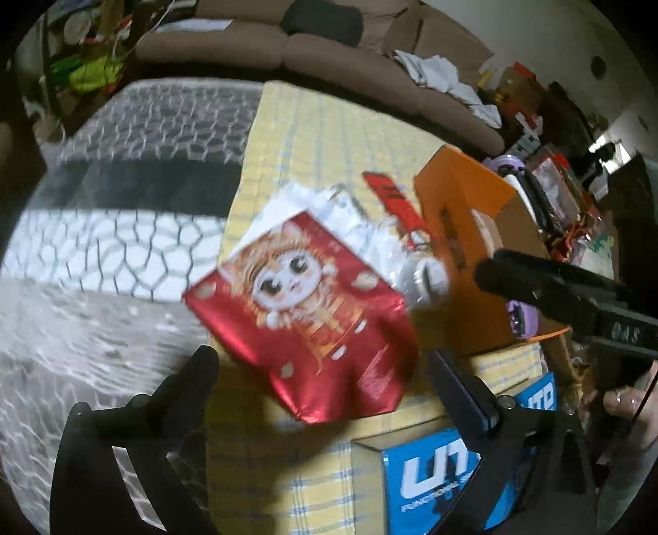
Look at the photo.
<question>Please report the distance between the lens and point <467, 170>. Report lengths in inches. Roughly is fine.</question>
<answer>14</answer>
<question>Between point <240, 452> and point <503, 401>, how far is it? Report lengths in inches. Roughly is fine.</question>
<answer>8</answer>
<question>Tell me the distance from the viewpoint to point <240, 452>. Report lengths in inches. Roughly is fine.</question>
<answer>6</answer>
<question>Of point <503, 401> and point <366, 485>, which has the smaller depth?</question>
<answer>point <503, 401></answer>
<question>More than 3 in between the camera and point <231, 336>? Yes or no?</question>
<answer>Yes.</answer>
